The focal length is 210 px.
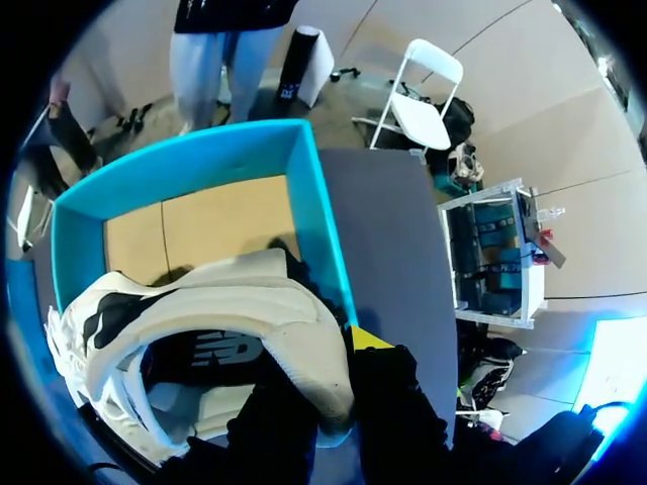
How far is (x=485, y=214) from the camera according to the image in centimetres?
104.5

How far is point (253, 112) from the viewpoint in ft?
3.56

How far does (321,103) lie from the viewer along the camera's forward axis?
127.2 centimetres

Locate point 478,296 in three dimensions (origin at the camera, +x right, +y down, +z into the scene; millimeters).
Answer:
(884, 302, 1100)

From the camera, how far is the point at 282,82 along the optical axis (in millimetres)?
1000

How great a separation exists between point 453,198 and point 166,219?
5.921ft

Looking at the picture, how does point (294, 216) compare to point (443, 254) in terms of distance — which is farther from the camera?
point (443, 254)

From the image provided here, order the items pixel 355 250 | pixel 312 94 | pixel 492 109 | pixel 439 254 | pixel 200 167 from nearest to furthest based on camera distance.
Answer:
1. pixel 200 167
2. pixel 355 250
3. pixel 439 254
4. pixel 312 94
5. pixel 492 109

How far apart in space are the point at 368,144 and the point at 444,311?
1.27 metres

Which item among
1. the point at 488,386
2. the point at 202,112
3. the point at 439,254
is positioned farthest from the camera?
the point at 488,386

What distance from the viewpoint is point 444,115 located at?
3.609 feet

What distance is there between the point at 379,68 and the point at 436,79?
55.6cm

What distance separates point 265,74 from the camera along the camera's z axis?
3.607 feet

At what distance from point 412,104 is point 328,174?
3.418 ft

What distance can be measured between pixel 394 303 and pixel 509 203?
51.07 inches

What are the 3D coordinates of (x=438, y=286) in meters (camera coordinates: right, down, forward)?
(0.219, 0.083, 0.424)

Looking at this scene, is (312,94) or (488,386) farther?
(312,94)

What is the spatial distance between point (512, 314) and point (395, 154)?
3.827 feet

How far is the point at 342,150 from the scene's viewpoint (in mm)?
376

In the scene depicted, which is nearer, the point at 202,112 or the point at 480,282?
the point at 202,112

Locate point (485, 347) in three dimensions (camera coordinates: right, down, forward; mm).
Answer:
(990, 660, 1057)

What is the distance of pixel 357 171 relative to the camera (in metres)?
0.38

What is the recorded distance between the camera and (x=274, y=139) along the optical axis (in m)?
0.21
